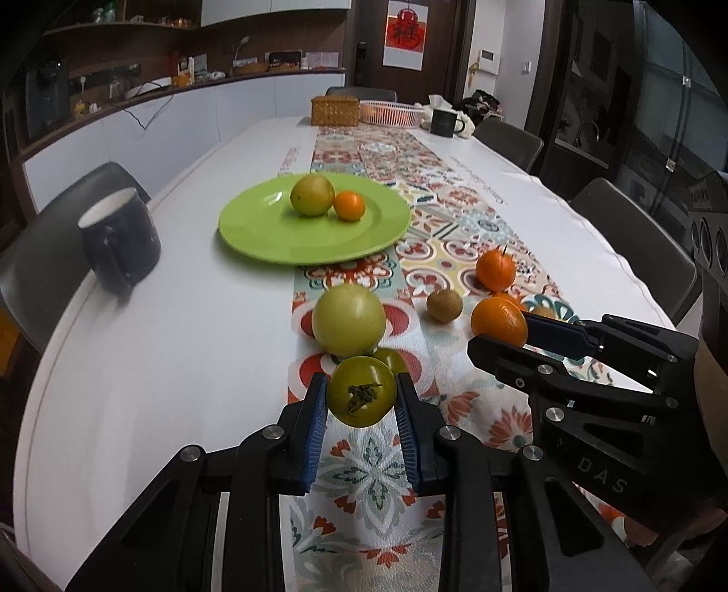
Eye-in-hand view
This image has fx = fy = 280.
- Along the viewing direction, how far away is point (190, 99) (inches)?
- Its depth is about 39.4 in.
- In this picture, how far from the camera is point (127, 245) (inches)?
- It's about 7.8 in away.
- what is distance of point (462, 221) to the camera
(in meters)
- About 0.346 m.
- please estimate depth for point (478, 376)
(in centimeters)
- Somewhere near 18.6 cm.
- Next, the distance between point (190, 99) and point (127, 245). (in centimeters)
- Just about 154.0 cm.
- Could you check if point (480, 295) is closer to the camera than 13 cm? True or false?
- False.
